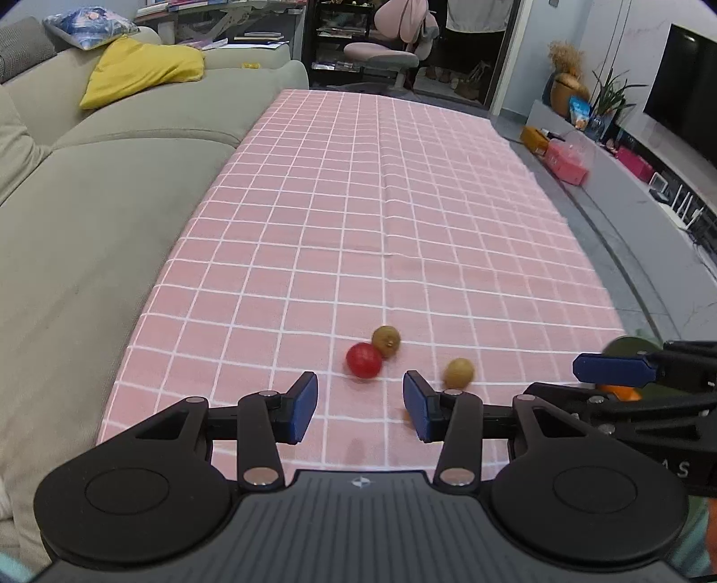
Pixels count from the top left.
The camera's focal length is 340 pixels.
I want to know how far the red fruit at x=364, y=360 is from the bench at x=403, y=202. about 0.277 m
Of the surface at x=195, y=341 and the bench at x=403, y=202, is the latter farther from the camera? yes
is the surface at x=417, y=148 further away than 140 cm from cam no
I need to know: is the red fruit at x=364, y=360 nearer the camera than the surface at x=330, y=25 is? yes
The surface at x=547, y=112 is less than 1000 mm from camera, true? no
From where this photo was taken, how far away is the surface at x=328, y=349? about 0.292 m
